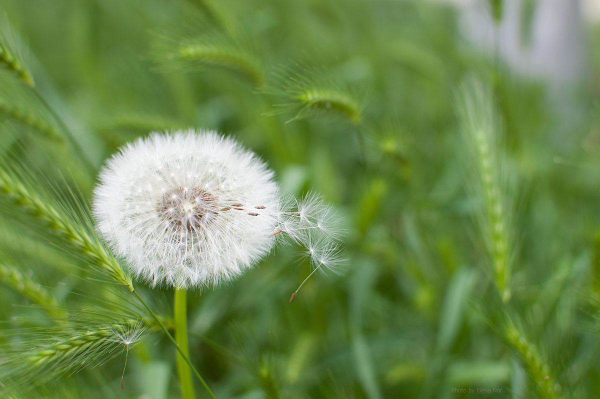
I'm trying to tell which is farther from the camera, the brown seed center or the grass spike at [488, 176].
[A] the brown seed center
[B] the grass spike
[B]

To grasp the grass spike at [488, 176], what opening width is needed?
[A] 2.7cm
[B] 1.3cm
[B]

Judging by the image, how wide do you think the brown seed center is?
1.4cm.

